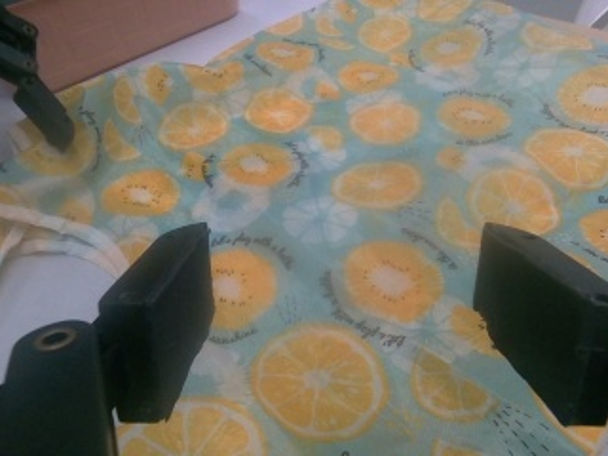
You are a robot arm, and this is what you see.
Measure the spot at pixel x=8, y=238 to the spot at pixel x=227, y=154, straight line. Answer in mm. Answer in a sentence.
The real-world distance between the spot at pixel x=8, y=238 and the spot at pixel x=227, y=154 is approximately 132mm.
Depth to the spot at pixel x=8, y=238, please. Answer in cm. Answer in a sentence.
The camera sees the spot at pixel x=8, y=238 at a depth of 22.0cm.
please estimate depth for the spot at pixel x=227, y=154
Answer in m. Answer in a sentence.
Seen from the camera, the spot at pixel x=227, y=154 lies at a depth of 0.276m.
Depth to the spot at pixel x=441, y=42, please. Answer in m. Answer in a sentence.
The spot at pixel x=441, y=42 appears at a camera distance of 0.345m.
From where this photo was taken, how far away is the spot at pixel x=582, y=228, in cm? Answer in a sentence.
The spot at pixel x=582, y=228 has a depth from the camera of 21.0cm.
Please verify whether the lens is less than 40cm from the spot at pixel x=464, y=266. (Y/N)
Y
